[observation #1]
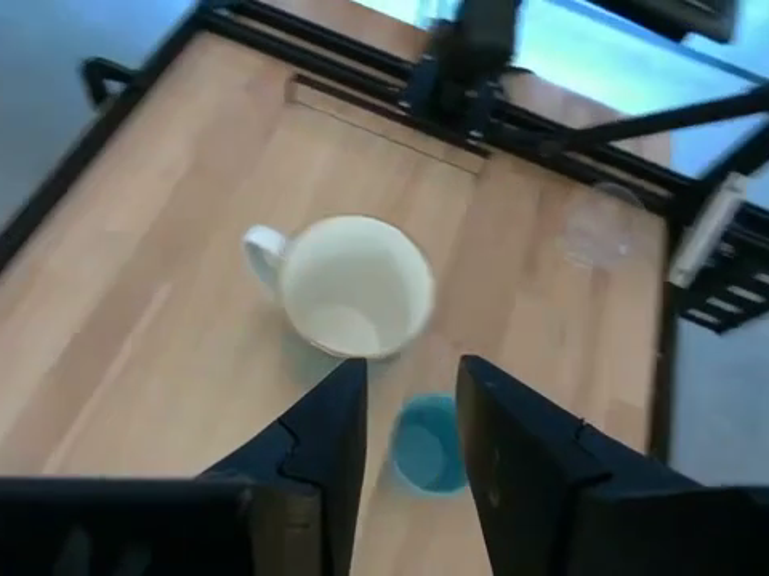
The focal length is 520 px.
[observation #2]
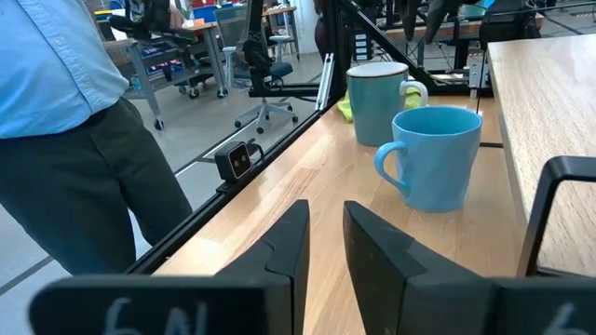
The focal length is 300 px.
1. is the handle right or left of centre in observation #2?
right
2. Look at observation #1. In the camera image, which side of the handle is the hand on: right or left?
right
